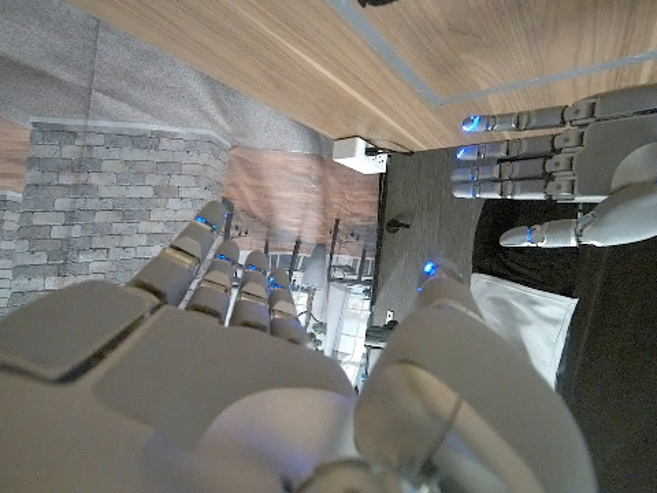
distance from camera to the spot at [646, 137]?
10.5 inches
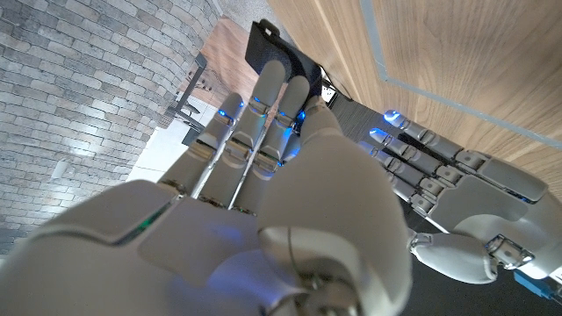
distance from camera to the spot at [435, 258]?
8.2 inches
